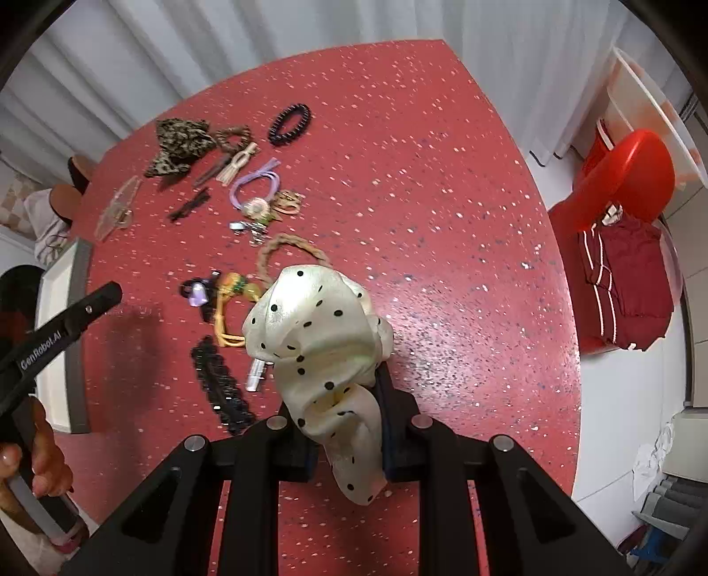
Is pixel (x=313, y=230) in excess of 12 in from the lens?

No

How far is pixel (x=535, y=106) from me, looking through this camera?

About 0.487 m

